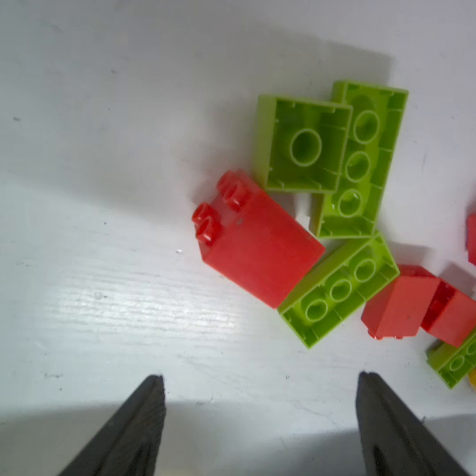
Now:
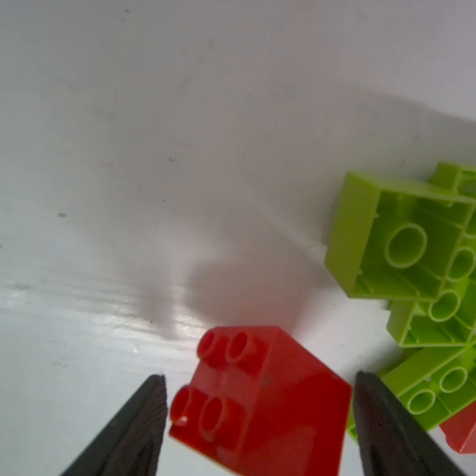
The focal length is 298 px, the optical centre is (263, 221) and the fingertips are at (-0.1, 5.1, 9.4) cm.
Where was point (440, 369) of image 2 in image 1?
[352, 259]
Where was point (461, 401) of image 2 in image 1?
[372, 290]
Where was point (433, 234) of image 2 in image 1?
[325, 137]
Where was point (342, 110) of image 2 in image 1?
[252, 38]
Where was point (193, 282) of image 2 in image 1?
[140, 184]
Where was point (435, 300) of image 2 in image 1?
[336, 194]
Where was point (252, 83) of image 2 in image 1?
[173, 11]
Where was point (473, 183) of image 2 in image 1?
[362, 99]
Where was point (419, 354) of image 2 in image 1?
[337, 250]
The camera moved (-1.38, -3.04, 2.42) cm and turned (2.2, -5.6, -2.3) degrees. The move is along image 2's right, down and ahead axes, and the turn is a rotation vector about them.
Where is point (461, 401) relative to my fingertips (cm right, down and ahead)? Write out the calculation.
Match in image 1: (372, 290)
Lens distortion: small
Without the rotation = (372, 290) rotated by (-2.2, 5.6, 2.3) degrees = (404, 311)
Disparity in y = 311 - 401 = -90 px
Pixels from centre = 311 - 221 = 90 px
Depth = (focal length × move down - pixels from centre × move ahead) / disparity = (298 × (-3.04) - 90 × 2.42) / (-90) = (-905.92 - 217.8) / (-90) = -1123.72 / (-90) = 12.5 cm
Right of the camera ≈ 8.4 cm
Down from the camera ≈ 7.1 cm
Offset = (right, down, depth) - fingertips = (8.4, 7.1, 12.5) - (-0.1, 5.1, 9.4) = (8.5, 2.0, 3.1) cm
Would the fingertips close on that exact spot? no
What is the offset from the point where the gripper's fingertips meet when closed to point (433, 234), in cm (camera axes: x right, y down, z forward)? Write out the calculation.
Match in image 1: (325, 137)
Lens distortion: small, but non-square pixels can throw off triangulation
Depth ≈ 9.2 cm
Right of the camera = (x - centre x) × depth / focal length = (433 - 263) × 9.2 / 298 = 5.2 cm
Down from the camera = (y - centre y) × depth / focal length = (234 - 221) × 9.2 / 298 = 0.4 cm
Offset = (right, down, depth) - fingertips = (5.2, 0.4, 9.2) - (-0.1, 5.1, 9.4) = (5.3, -4.7, -0.2) cm
Would the fingertips close on that exact spot? no
